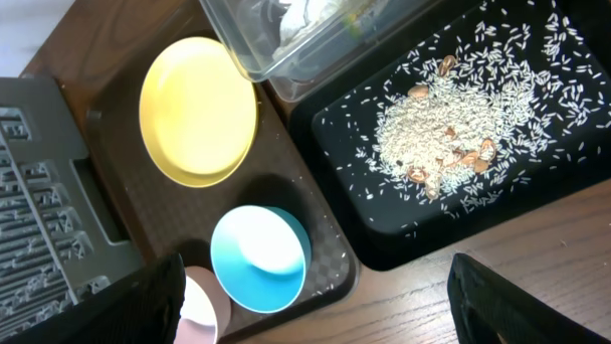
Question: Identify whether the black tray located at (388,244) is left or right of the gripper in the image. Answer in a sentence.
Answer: Measured against the claw, the black tray located at (388,244) lies right.

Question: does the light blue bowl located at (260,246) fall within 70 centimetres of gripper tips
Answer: yes

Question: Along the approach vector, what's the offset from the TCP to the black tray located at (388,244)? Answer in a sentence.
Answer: The forward distance from the fingertips along the gripper's axis to the black tray located at (388,244) is 8.2 inches.

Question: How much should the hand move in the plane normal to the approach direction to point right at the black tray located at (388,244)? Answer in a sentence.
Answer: To center the black tray located at (388,244) on the tool axis, the gripper moves 3.1 inches right and 6.1 inches down.

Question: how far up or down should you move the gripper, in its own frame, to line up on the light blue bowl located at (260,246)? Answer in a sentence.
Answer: The gripper's vertical error to the light blue bowl located at (260,246), expressed in its own frame, is 7.6 inches down.

